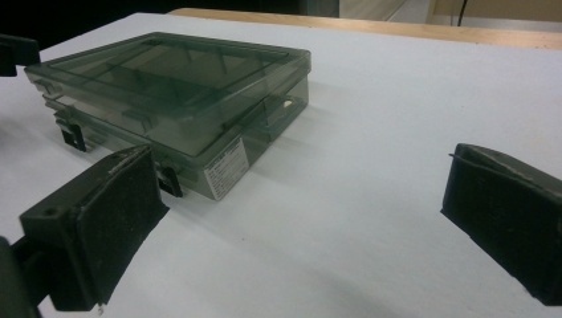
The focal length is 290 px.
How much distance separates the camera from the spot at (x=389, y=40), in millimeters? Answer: I'd say 341 mm.
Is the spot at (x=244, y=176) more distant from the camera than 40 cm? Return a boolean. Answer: false
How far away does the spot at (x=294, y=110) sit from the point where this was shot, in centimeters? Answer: 24.4 cm.
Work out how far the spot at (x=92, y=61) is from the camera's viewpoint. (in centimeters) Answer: 27.0 cm or so.
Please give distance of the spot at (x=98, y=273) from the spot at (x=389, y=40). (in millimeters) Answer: 367 mm
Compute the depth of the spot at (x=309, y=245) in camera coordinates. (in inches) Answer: Somewhere near 6.3 in.
